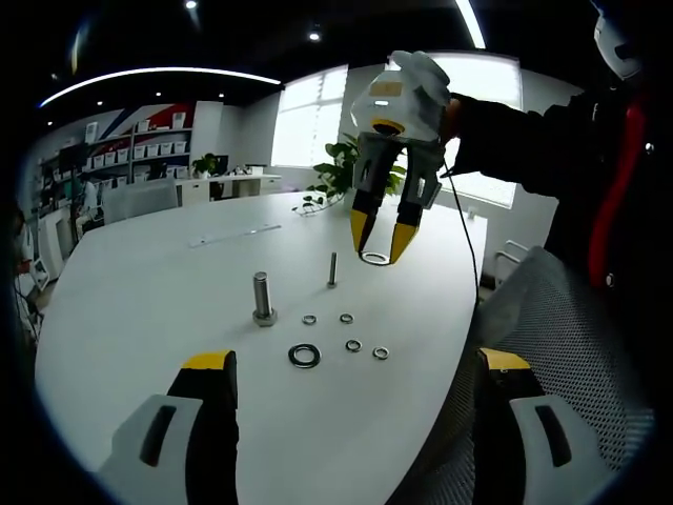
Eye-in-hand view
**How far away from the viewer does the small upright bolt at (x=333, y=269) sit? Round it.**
It's about 36cm away.

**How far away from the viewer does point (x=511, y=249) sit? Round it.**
It's about 151cm away.

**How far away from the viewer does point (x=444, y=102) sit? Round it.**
It's about 13cm away.

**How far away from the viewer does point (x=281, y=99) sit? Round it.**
It's about 366cm away.

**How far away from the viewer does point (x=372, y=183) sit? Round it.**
It's about 22cm away.

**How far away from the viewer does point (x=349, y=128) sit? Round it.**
It's about 284cm away.

